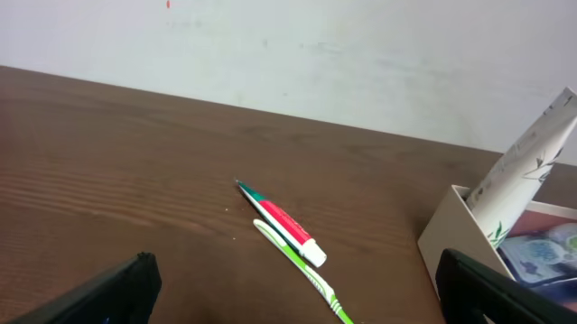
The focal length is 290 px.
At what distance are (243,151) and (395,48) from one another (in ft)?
1.141

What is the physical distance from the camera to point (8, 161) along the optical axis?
35.3 cm

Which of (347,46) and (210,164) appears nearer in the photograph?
(210,164)

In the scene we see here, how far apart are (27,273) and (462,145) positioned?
0.756 m

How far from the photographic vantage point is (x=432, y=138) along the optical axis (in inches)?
25.70

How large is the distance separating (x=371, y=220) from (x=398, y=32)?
1.192 feet

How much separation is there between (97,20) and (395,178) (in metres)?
0.601

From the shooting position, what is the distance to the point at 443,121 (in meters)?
0.630

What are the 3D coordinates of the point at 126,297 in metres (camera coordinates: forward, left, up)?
(0.079, 0.044, -0.037)

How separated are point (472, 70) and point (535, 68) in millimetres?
123

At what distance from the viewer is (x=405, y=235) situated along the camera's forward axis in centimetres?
37.2

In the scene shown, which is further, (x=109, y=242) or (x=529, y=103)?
(x=529, y=103)

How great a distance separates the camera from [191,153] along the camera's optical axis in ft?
1.432

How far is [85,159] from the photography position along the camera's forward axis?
0.381m

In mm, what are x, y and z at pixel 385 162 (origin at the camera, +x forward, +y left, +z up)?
(530, -175, 0)

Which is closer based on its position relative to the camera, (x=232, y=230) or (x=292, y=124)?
(x=232, y=230)

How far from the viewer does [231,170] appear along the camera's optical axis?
1.384 feet

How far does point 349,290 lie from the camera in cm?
28.8

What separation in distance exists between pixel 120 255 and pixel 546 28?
2.491 feet

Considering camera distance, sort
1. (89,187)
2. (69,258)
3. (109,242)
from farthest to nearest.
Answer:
1. (89,187)
2. (109,242)
3. (69,258)

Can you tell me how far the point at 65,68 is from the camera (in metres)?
0.579

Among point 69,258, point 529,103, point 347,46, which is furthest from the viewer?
point 529,103

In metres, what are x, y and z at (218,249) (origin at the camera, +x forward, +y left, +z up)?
(0.300, 0.072, -0.090)
